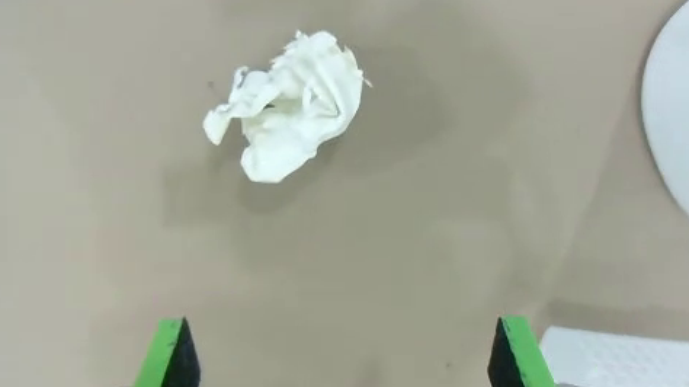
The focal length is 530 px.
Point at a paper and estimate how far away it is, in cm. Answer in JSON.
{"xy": [295, 105], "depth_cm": 19.2}
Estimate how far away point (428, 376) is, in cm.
27.7
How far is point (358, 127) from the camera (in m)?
0.223
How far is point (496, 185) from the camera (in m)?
0.240
